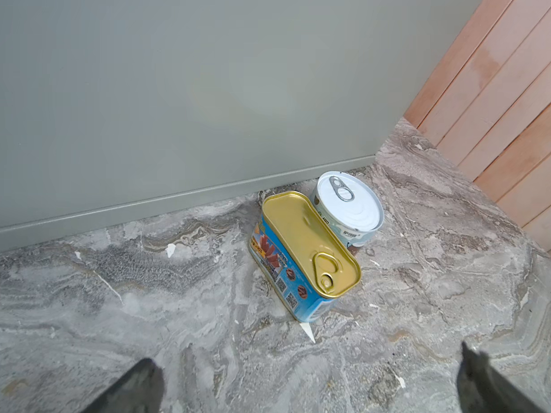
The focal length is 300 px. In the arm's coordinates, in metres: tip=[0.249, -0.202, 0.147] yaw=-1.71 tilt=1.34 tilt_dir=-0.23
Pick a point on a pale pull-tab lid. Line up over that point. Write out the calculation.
Pale pull-tab lid: at (322, 258)
Spot straight below the gripper: below the image
Error right in the image: about 0.054 m
Error up in the image: about 0.124 m
Image right, in the arm's axes = (cos(yaw), sin(yaw)) = (cos(-1.71), sin(-1.71)) = (-0.139, -0.990)
Image up, in the arm's axes = (-sin(yaw), cos(yaw)) = (0.990, -0.139)
Move = error right * image right + error up * image up = 0.054 * (-0.139, -0.990) + 0.124 * (0.990, -0.139) = (0.115, -0.071) m
Goal = tip + move = (0.249, -0.202) + (0.115, -0.071) = (0.364, -0.273) m
Length of the move = sqrt(0.115^2 + (-0.071)^2) = 0.135 m
Already lined up (within 0.02 m)? 0.135 >= 0.02, so no
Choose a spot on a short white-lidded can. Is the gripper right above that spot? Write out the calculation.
Short white-lidded can: at (347, 203)
Spot straight below the gripper: below the image
Error right in the image: about 0.077 m
Error up in the image: about 0.183 m
Image right, in the arm's axes = (cos(yaw), sin(yaw)) = (cos(-1.71), sin(-1.71)) = (-0.139, -0.990)
Image up, in the arm's axes = (-sin(yaw), cos(yaw)) = (0.990, -0.139)
Move = error right * image right + error up * image up = 0.077 * (-0.139, -0.990) + 0.183 * (0.990, -0.139) = (0.170, -0.102) m
Goal = tip + move = (0.249, -0.202) + (0.170, -0.102) = (0.419, -0.304) m
Length of the move = sqrt(0.170^2 + (-0.102)^2) = 0.198 m
Lined up (within 0.02 m)? 0.198 >= 0.02, so no
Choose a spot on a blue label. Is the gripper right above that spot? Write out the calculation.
Blue label: at (304, 303)
Spot straight below the gripper: below the image
Error right in the image: about 0.047 m
Error up in the image: about 0.095 m
Image right, in the arm's axes = (cos(yaw), sin(yaw)) = (cos(-1.71), sin(-1.71)) = (-0.139, -0.990)
Image up, in the arm's axes = (-sin(yaw), cos(yaw)) = (0.990, -0.139)
Move = error right * image right + error up * image up = 0.047 * (-0.139, -0.990) + 0.095 * (0.990, -0.139) = (0.088, -0.060) m
Goal = tip + move = (0.249, -0.202) + (0.088, -0.060) = (0.337, -0.262) m
Length of the move = sqrt(0.088^2 + (-0.060)^2) = 0.107 m
Lined up (within 0.02 m)? 0.107 >= 0.02, so no
